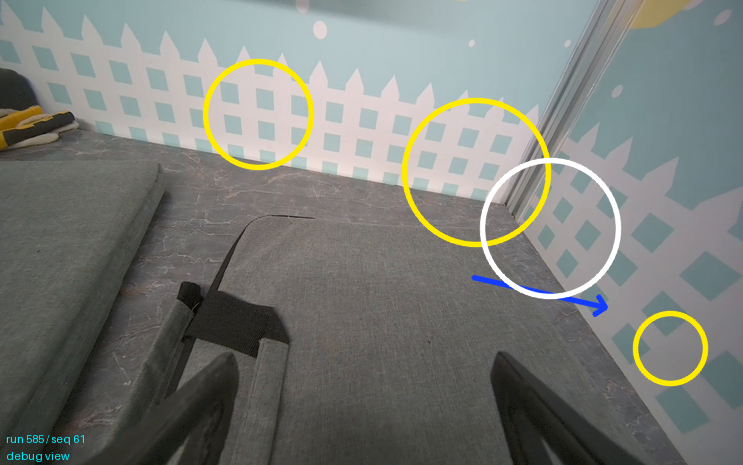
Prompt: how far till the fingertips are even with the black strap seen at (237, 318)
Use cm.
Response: Approximately 8.5 cm

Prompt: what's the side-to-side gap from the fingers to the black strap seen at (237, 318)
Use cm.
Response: 9.9 cm to the left

